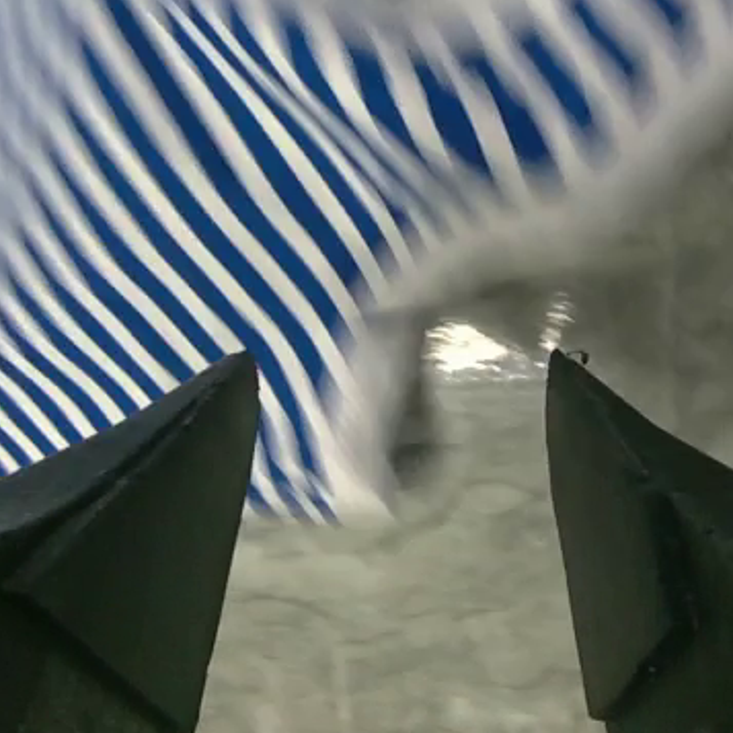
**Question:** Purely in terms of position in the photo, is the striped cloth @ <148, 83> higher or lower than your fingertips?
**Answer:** Higher

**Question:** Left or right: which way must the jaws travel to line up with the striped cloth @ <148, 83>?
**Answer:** left

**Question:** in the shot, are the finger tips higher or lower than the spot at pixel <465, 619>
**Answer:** Higher

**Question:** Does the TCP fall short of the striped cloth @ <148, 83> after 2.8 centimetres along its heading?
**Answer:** Yes

